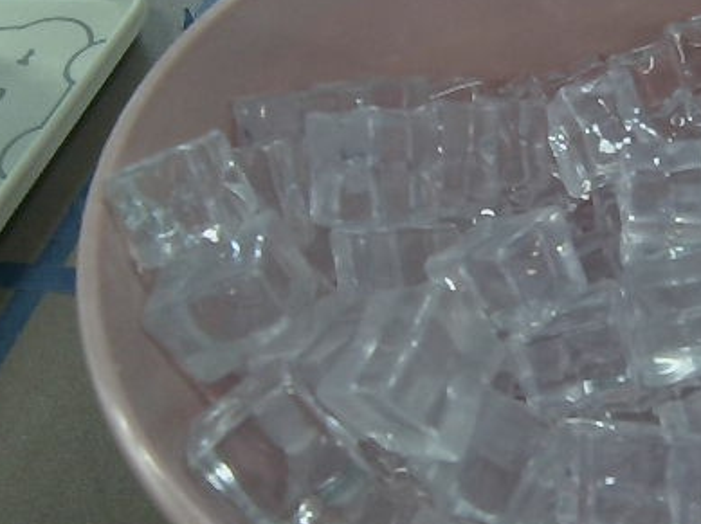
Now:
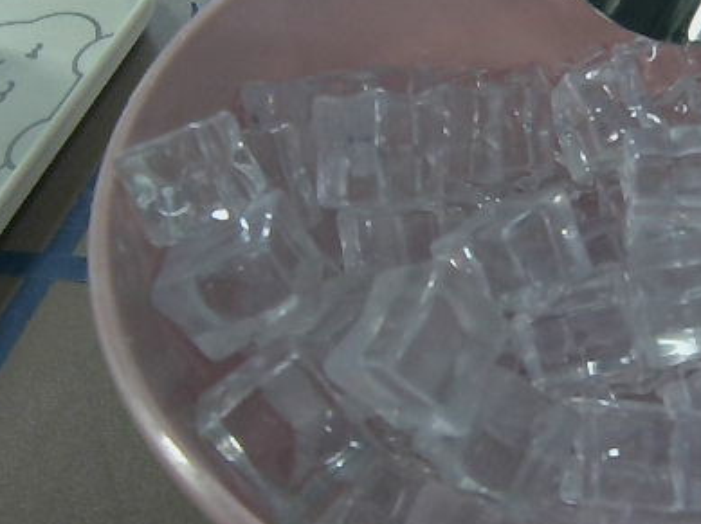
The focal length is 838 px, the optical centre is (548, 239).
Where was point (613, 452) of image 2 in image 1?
[609, 481]
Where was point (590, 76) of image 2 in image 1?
[586, 89]
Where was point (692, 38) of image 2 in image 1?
moved
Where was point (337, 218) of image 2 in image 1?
[331, 236]
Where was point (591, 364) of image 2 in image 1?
[587, 383]
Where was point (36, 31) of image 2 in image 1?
[28, 37]
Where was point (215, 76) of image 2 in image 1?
[207, 90]
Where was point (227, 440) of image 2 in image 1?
[218, 467]
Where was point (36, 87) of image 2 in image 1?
[28, 94]
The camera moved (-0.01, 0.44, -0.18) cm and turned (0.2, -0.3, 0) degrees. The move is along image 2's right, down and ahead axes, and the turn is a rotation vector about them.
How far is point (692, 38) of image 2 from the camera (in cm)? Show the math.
Same point in image 1: it moved, so can't triangulate
Depth: about 17.6 cm
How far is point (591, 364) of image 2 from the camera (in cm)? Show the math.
Same point in image 1: (587, 383)
Lens distortion: small
Corrected for the turn = (587, 383) rotated by (-0.2, 0.3, 0) degrees = (591, 386)
Disparity in y = 386 - 364 = 22 px
Pixels from centre = 386 - 239 = 147 px
Depth = (focal length * move down - pixels from centre * move ahead) / disparity = (838 * 0.44 - 147 * (-0.18)) / 22 = (368.72 - (-26.46)) / 22 = 395.18 / 22 = 18.0 cm
